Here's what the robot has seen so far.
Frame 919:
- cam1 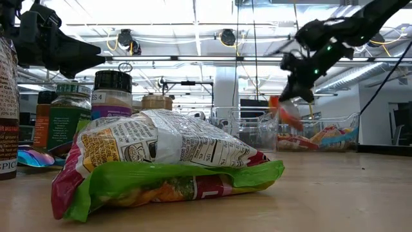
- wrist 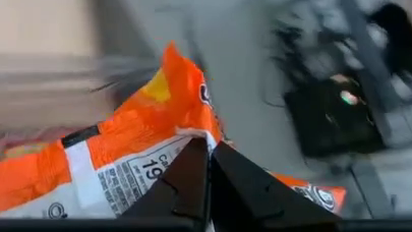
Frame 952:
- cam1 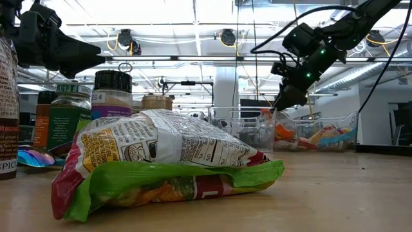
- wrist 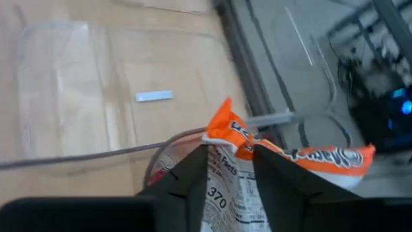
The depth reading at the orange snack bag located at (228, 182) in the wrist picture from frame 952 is 0.106m.
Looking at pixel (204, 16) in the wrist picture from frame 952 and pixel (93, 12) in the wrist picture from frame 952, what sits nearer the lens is pixel (93, 12) in the wrist picture from frame 952.
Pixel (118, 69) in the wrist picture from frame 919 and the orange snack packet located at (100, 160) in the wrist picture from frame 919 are 0.165m apart.
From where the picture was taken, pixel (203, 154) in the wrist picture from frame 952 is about 0.092m away.
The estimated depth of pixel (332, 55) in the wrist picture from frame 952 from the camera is 2.057m.
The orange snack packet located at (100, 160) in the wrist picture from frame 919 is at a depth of 0.125m.
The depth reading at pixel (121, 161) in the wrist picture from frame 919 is 0.123m.
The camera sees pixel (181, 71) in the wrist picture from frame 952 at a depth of 0.251m.
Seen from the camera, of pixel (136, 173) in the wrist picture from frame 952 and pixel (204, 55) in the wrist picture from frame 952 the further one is pixel (204, 55) in the wrist picture from frame 952.
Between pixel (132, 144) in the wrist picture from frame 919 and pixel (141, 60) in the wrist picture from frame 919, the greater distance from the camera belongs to pixel (141, 60) in the wrist picture from frame 919.
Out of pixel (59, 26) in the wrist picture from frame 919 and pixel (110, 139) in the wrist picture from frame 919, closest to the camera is pixel (110, 139) in the wrist picture from frame 919.
